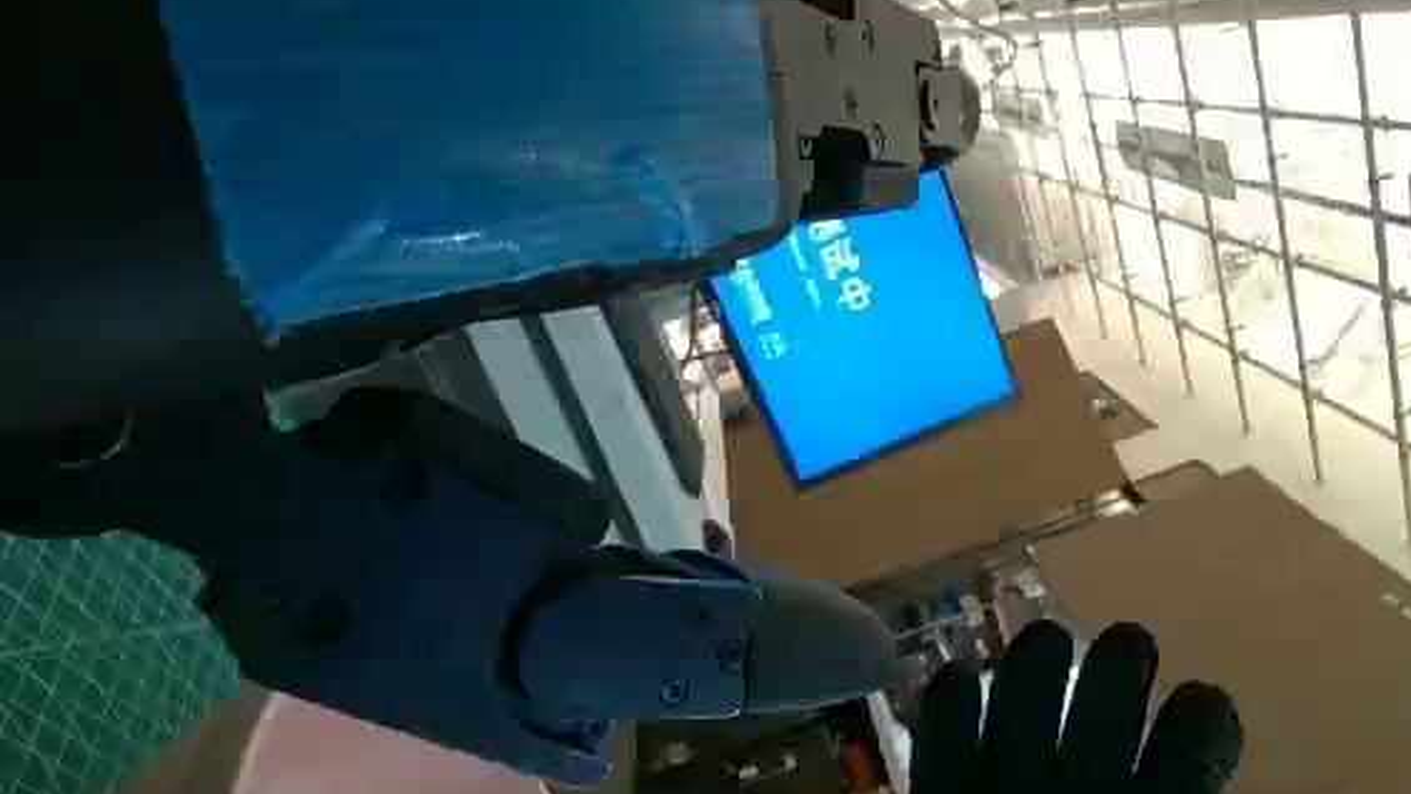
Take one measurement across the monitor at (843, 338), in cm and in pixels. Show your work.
Real span ≈ 33.2 cm
Endpoints: (747, 377), (979, 285)
Apparent span = √((979 − 747)² + (377 − 285)²) = 250 px
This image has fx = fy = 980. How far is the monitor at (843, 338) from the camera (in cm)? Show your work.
Depth = focal length × real span ÷ apparent span = 980 × 33.2 ÷ 250 = 130.1 cm
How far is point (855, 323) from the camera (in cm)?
128.0
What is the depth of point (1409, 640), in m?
2.683
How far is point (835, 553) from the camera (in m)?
3.358
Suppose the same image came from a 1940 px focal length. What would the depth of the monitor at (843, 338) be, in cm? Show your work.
Depth = focal length × real span ÷ apparent span = 1940 × 33.2 ÷ 250 = 257.6 cm
